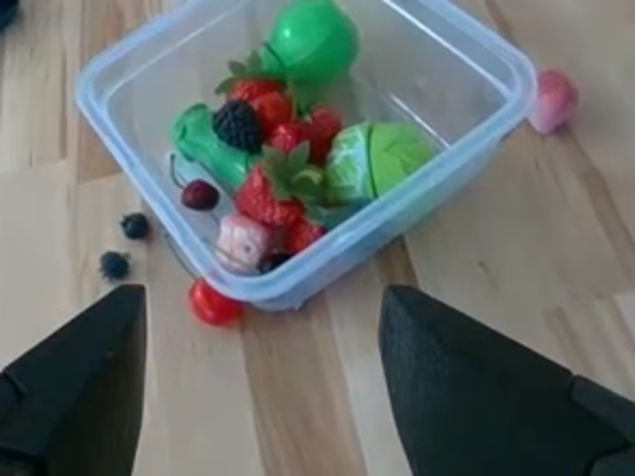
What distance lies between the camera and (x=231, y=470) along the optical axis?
0.308 metres

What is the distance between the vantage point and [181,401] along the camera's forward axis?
0.324 metres

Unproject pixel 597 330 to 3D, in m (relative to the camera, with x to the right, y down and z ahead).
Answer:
(0.117, 0.039, 0.319)

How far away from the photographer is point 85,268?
0.364m

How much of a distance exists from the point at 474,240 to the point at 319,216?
7.5 cm

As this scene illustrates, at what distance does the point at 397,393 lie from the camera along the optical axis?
10.3 cm

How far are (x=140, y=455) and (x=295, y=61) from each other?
8.11 inches

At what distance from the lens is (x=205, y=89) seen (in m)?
0.392

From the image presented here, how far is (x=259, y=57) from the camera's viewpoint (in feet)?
1.197

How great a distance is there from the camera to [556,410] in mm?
72

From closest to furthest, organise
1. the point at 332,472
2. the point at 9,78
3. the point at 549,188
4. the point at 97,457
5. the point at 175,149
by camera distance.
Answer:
1. the point at 97,457
2. the point at 332,472
3. the point at 549,188
4. the point at 175,149
5. the point at 9,78

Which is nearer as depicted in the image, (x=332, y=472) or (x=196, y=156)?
(x=332, y=472)

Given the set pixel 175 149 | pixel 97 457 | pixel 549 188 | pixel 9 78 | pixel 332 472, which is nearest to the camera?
pixel 97 457

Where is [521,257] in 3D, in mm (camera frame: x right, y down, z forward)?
(92, 8, 339)

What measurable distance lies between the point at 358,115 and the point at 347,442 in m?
0.174

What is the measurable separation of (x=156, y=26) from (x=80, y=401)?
31.7 cm

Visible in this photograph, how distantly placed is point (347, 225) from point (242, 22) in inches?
6.14

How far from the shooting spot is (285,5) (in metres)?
0.385

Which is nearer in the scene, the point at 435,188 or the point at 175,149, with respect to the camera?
the point at 435,188

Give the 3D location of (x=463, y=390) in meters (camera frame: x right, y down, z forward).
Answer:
(0.016, 0.017, 0.084)

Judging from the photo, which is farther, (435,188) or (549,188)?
(549,188)

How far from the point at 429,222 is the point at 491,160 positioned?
0.047 m

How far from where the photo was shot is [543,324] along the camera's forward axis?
32.3cm
